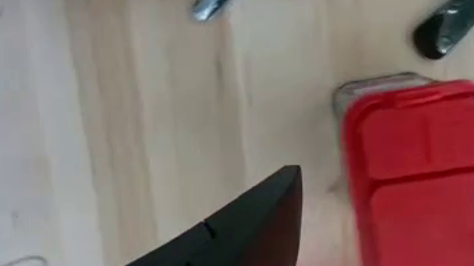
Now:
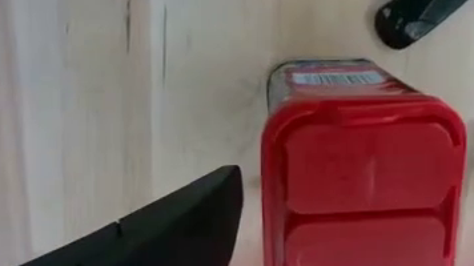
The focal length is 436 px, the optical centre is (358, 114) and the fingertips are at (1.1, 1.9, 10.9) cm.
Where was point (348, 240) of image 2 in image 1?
[417, 197]
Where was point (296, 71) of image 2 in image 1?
[355, 88]
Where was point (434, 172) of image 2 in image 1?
out of view
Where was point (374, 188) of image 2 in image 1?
[431, 153]
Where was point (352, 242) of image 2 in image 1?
[420, 199]
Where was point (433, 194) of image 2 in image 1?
out of view
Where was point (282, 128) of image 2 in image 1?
[356, 115]
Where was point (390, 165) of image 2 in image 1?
[441, 134]
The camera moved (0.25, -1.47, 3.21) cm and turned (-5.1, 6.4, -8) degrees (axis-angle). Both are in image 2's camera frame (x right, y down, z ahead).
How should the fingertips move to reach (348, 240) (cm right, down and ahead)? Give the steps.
In image 1: (417, 197)
Lens distortion: small
Without the rotation = (417, 197) rotated by (5.1, -6.4, 8) degrees = (358, 161)
Parallax in y = 161 - 240 = -79 px
Pixels from centre = 161 - 114 = 47 px
Depth = (focal length * move down - pixels from centre * move ahead) / parallax = (436 * (-1.47) - 47 * 3.21) / (-79) = (-640.92 - 150.87) / (-79) = -791.79 / (-79) = 10.0 cm
Right of the camera = (x - centre x) * depth / focal length = (348 - 358) * 10.0 / 436 = -0.2 cm
Down from the camera = (y - centre y) * depth / focal length = (240 - 114) * 10.0 / 436 = 2.9 cm
From the fingertips = (right, down, depth) - fingertips = (-0.2, 2.9, 10.0) - (1.1, 1.9, 10.9) = (-1.3, 1.0, -0.9) cm
Between the fingers? yes
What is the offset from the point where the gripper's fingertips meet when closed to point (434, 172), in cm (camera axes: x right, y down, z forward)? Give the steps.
In image 1: out of view, so can't triangulate
Estimated depth ≈ 9.8 cm
Right of the camera = (x - centre x) * depth / focal length = (434 - 358) * 9.8 / 436 = 1.7 cm
Down from the camera = (y - centre y) * depth / focal length = (172 - 114) * 9.8 / 436 = 1.3 cm
From the fingertips = (right, down, depth) - fingertips = (1.7, 1.3, 9.8) - (1.1, 1.9, 10.9) = (0.6, -0.6, -1.1) cm
Between the fingers? yes
